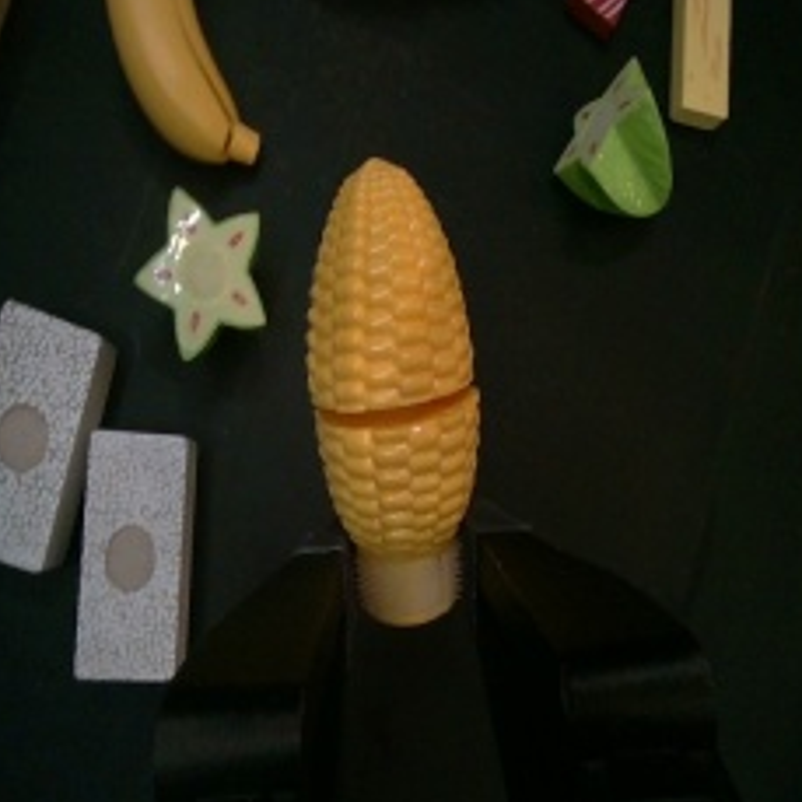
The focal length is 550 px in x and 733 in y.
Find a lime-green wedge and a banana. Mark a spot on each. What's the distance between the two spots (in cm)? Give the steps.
Lime-green wedge: pixel (621, 145), depth ≈ 26.2 cm
Banana: pixel (176, 64), depth ≈ 23.6 cm
Gap in the image plane ≈ 20.4 cm
Depth gap = 26.2 - 23.6 = 2.6 cm
Distance = √(gap in the image plane² + depth gap²) = √(20.4² + 2.6²) = 20.6 cm
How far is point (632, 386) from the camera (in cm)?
29.6
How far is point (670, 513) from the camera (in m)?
0.29
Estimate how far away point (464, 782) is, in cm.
27.2
